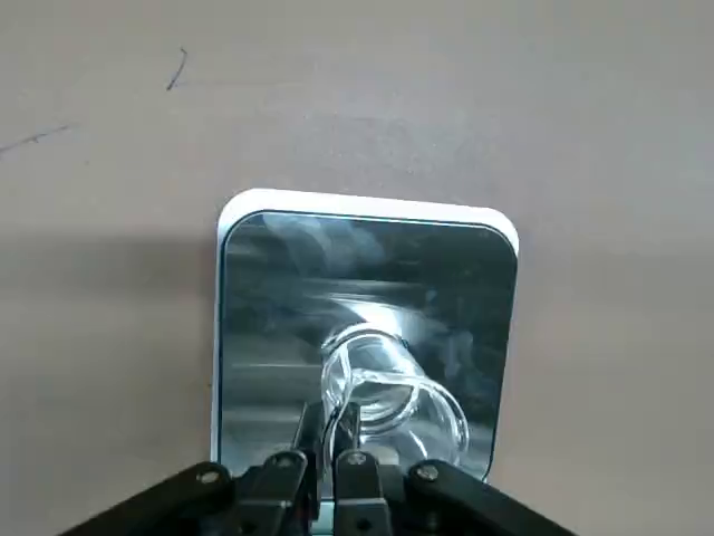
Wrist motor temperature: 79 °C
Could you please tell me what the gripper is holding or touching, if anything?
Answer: The gripper appears to be holding the rim of a clear, cup-like container.
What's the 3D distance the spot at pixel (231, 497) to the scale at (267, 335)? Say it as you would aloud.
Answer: ten centimetres
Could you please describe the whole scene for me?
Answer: A clear, cup-like container is on a shiny, dark square panel with rounded corners and a white edge, which looks like a scale. The panel rests on a plain beige-grey surface with a few thin dark marks at the upper left. A black gripper reaches in from the bottom, with its fingers at the container's rim.
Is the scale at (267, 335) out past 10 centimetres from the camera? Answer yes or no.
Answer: yes
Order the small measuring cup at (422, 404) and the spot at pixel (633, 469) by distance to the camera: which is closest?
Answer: the small measuring cup at (422, 404)
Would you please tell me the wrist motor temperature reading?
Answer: It is 79 °C.
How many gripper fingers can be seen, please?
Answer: Two gripper fingers can be seen.
